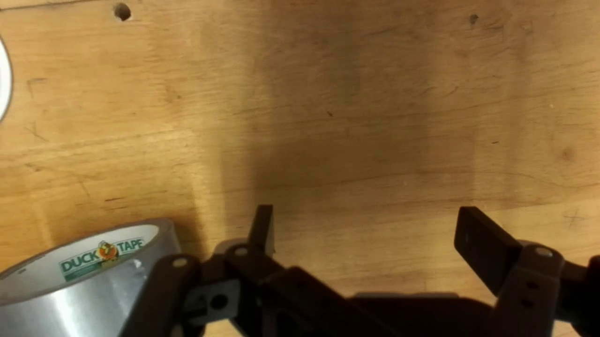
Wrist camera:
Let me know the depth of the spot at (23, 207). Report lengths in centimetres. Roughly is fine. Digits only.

21

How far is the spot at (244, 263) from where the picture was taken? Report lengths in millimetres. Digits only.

109

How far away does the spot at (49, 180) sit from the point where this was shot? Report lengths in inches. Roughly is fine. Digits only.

8

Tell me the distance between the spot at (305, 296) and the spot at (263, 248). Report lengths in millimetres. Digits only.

40

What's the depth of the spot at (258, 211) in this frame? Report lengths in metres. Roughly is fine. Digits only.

0.15

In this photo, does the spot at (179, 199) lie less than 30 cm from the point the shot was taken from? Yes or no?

Yes.

